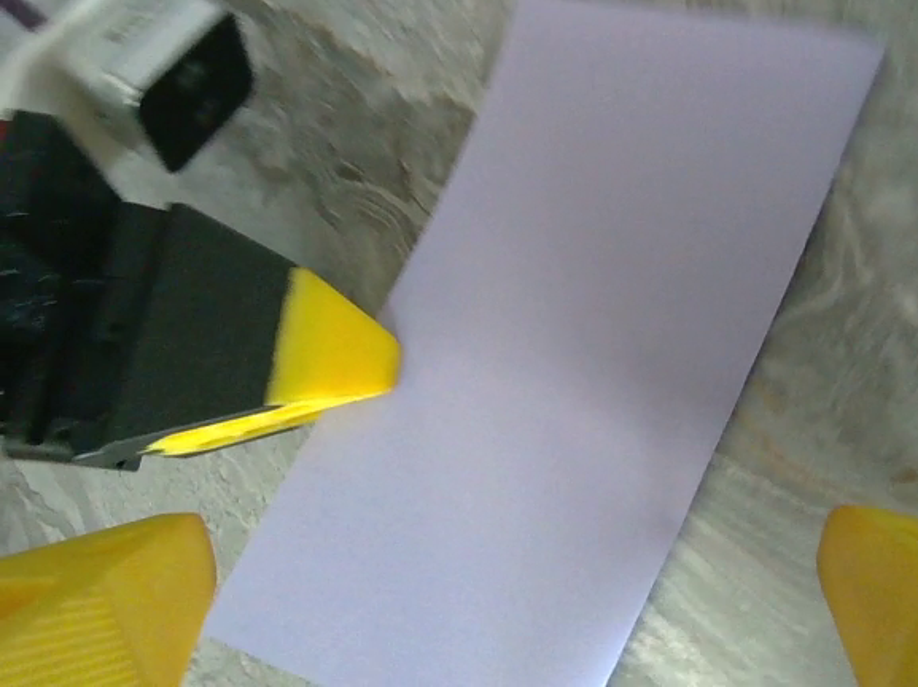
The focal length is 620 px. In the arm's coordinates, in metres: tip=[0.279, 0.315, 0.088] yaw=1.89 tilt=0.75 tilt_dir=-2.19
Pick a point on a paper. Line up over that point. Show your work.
Paper: at (471, 527)
Spot straight below the gripper: (658, 479)
Offset right in the image ≈ -0.056 m
Offset up in the image ≈ -0.016 m
Image right, in the arm's axes = (cos(yaw), sin(yaw)) = (cos(1.89), sin(1.89)) = (-0.314, 0.949)
Image up, in the arm's axes = (-sin(yaw), cos(yaw)) = (-0.949, -0.314)
Move = offset right × image right + offset up × image up = -0.056 × (-0.314, 0.949) + (-0.016) × (-0.949, -0.314) = (0.033, -0.048) m
New position = tip + move = (0.279, 0.315) + (0.033, -0.048) = (0.312, 0.267) m
Length of the move = √(0.033² + (-0.048)²) = 0.058 m
Lined up already (within 0.02 m)? 0.058 ≥ 0.02, so no
